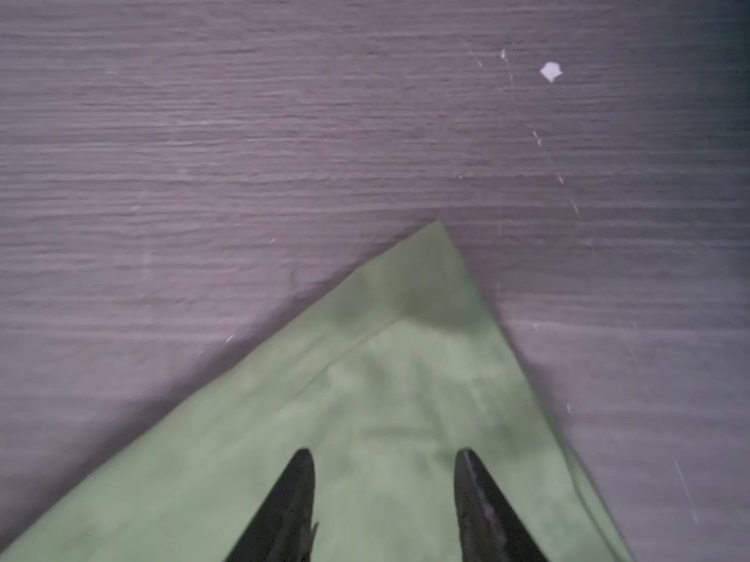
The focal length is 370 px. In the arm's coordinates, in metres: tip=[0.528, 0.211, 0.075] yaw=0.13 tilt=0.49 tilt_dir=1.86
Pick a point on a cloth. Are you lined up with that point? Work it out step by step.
Cloth: pixel (386, 382)
Going straight down, the gripper lands at: (400, 391)
Gap right in the picture ~ -0.006 m
Gap up in the picture ~ 0.004 m
Picture right, in the arm's axes = (cos(yaw), sin(yaw)) = (cos(0.13), sin(0.13)) = (0.992, 0.130)
Picture up, in the arm's axes = (-sin(yaw), cos(yaw)) = (-0.130, 0.992)
Move = gap right * picture right + gap up * picture up = -0.006 * (0.992, 0.130) + 0.004 * (-0.130, 0.992) = (-0.006, 0.003) m
Goal = tip + move = (0.528, 0.211) + (-0.006, 0.003) = (0.522, 0.214) m
Distance to move = sqrt((-0.006)**2 + 0.003**2) = 0.007 m
Lined up (within 0.02 m)? 0.007 < 0.02, so yes
